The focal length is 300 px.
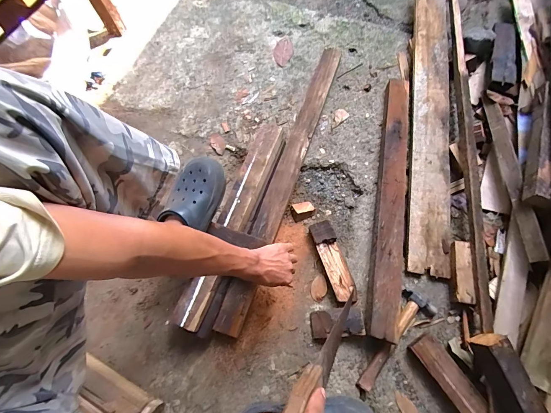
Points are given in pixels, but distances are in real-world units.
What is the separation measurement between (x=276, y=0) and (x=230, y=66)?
38.1 centimetres

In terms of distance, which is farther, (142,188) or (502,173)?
(502,173)

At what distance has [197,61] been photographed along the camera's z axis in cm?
104.1

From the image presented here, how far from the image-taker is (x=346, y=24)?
3.576ft

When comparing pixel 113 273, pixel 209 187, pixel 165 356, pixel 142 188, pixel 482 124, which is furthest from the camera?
pixel 482 124

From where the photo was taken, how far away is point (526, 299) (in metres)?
0.681

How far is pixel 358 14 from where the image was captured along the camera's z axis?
1133 millimetres

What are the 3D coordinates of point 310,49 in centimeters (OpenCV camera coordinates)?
(12.5, -55.6, 104.7)

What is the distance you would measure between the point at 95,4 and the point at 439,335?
1437 mm

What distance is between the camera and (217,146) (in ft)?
3.026

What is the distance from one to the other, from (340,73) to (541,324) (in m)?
0.845

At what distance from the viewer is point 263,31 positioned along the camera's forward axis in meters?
1.082

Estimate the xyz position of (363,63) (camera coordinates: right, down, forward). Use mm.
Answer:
(298, -485, 1004)

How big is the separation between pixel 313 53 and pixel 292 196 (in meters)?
0.533

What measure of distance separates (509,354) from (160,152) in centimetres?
71.7

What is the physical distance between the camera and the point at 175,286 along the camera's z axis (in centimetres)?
80.1

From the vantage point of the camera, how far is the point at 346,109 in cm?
94.2

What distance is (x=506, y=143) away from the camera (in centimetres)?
79.4

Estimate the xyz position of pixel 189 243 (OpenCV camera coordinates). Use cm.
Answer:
(-11.1, 4.7, 38.6)

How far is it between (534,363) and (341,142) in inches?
25.94

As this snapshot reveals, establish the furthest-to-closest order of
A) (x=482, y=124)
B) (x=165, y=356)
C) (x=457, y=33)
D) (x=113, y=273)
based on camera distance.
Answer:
(x=457, y=33)
(x=482, y=124)
(x=165, y=356)
(x=113, y=273)

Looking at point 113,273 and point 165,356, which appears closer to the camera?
point 113,273

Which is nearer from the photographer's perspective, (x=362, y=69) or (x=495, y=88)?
(x=495, y=88)
